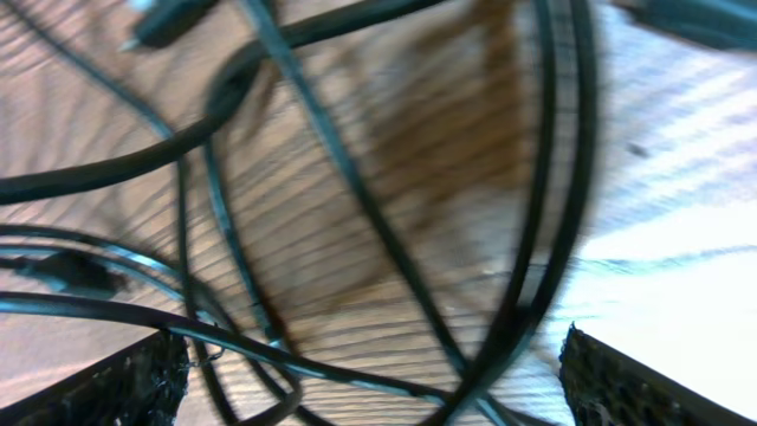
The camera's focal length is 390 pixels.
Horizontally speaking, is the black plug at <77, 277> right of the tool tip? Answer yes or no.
no
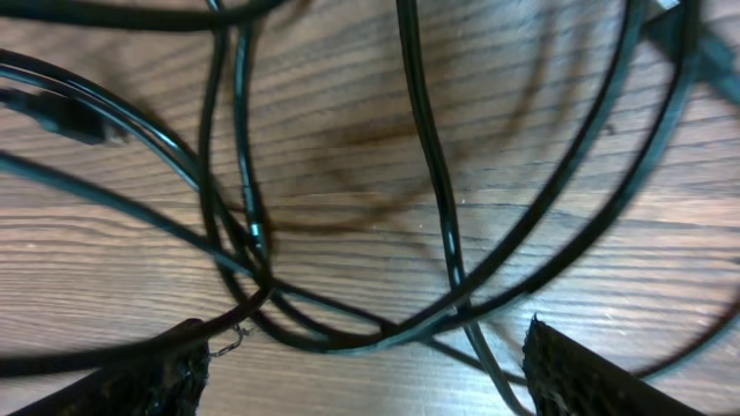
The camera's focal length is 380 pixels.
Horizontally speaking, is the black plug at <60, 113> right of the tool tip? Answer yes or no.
no
